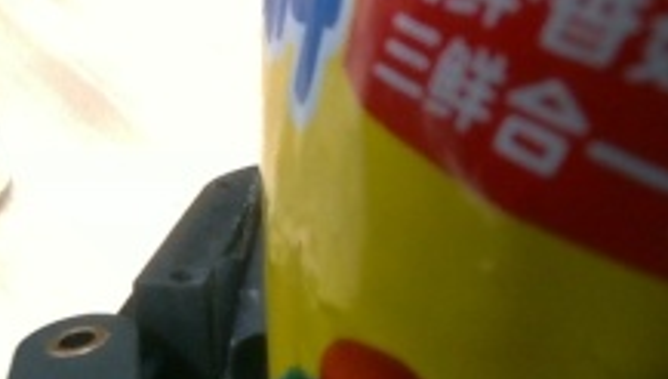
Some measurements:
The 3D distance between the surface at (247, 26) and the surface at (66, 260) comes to 14.5 cm.
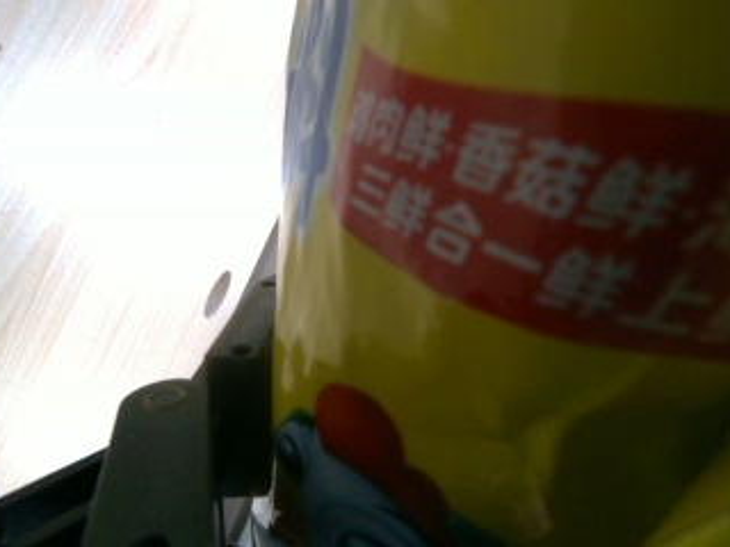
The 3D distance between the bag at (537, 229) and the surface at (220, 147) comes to 34.3 cm.
